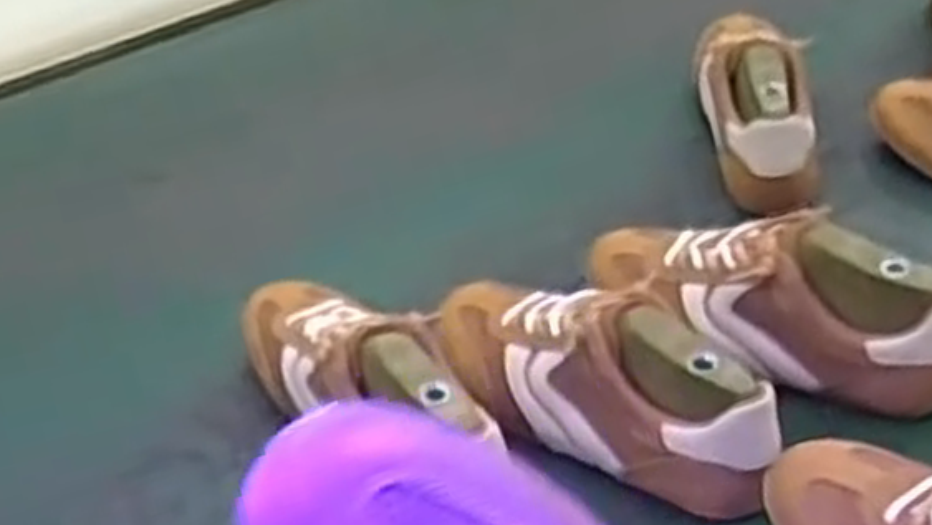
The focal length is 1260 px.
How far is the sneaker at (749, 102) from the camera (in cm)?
95.2
